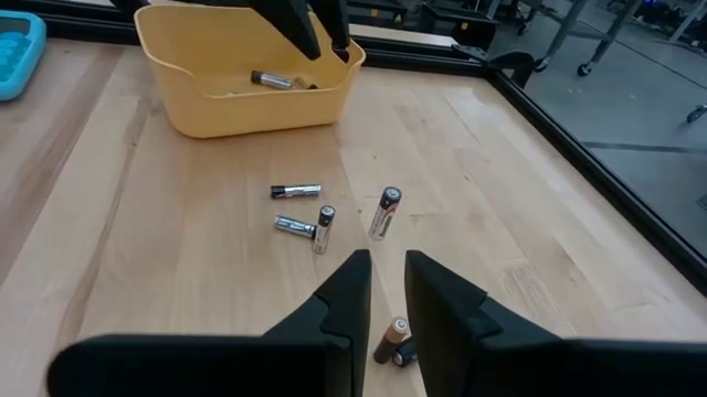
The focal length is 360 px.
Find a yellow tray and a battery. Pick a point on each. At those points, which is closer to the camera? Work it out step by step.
Yellow tray: at (207, 43), depth ≈ 38.3 cm
Battery: at (391, 196), depth ≈ 25.8 cm
Comparison: 25.8 < 38.3
Closer: battery
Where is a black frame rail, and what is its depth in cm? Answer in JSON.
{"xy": [90, 22], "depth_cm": 41.8}
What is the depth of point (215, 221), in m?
0.27
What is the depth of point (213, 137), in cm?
34.0
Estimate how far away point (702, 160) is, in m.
2.56
